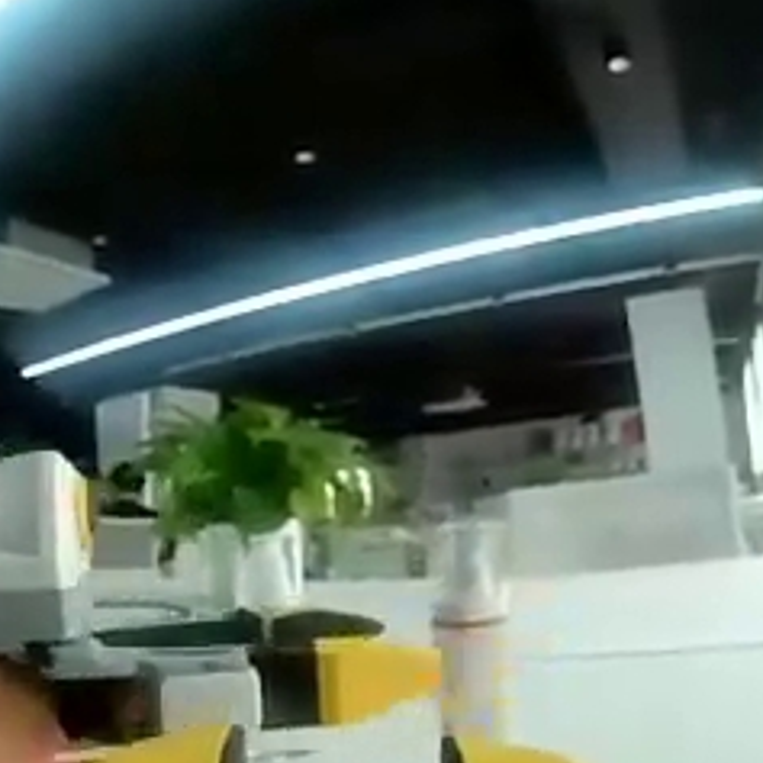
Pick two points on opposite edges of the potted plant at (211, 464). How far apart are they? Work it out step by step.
Real span: about 25.6 cm
Edges: (163, 428), (300, 530)
Span in the image = sqrt((300 - 163)^2 + (530 - 428)^2) = 171 px
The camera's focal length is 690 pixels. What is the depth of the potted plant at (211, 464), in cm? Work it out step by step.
Depth = focal length * real span / span in the image = 690 * 25.6 / 171 = 103.3 cm
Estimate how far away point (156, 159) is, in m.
3.067
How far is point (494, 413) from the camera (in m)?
5.464
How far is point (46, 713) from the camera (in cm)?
20.4
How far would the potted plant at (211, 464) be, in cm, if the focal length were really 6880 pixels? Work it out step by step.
Depth = focal length * real span / span in the image = 6880 * 25.6 / 171 = 1030.0 cm
